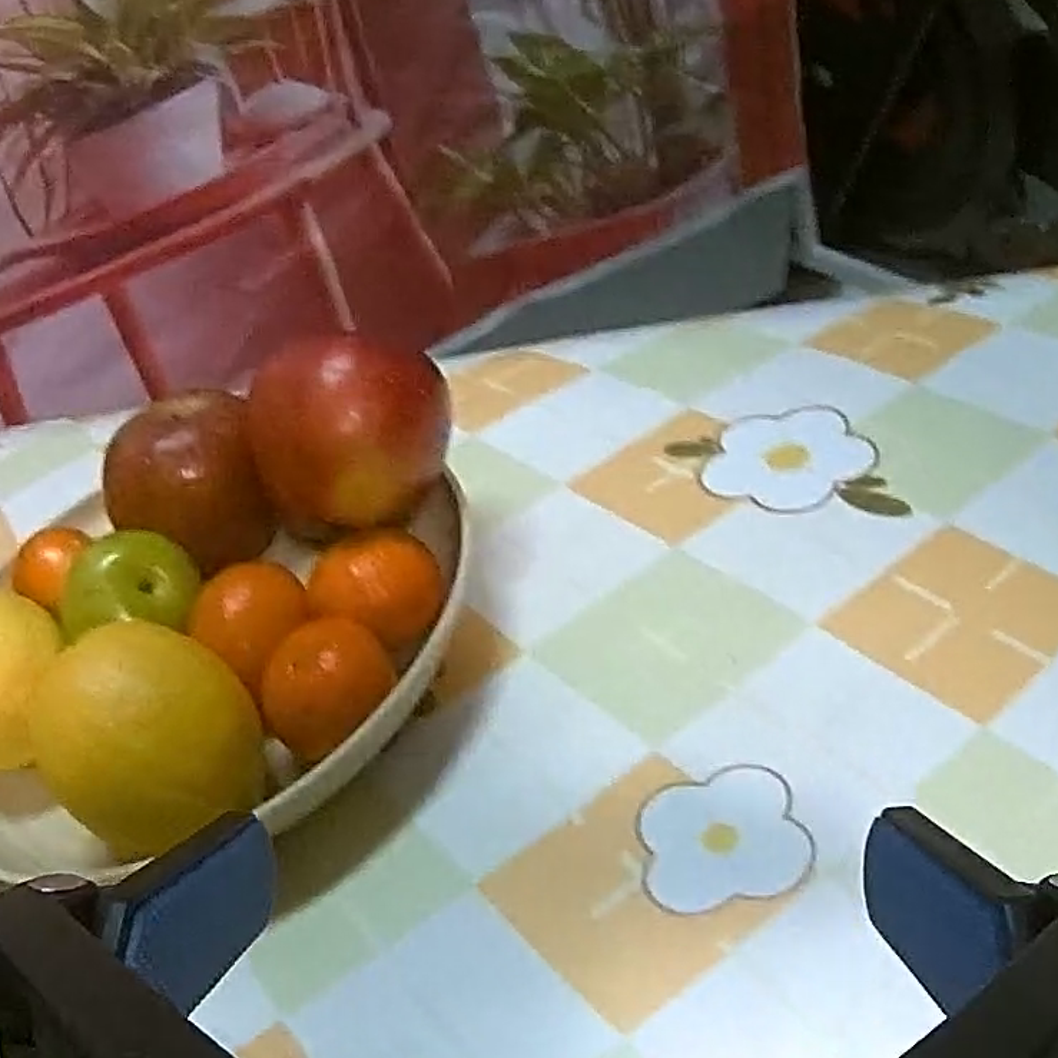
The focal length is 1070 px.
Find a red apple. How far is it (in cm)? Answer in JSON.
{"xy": [351, 421], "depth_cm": 28.1}
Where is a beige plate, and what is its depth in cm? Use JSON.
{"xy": [2, 828], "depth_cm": 27.9}
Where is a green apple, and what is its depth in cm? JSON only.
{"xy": [136, 570], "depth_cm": 29.3}
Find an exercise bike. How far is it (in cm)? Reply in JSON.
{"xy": [972, 66], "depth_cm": 101.6}
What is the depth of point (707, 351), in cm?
39.7
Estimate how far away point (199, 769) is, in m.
0.24
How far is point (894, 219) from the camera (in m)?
1.26
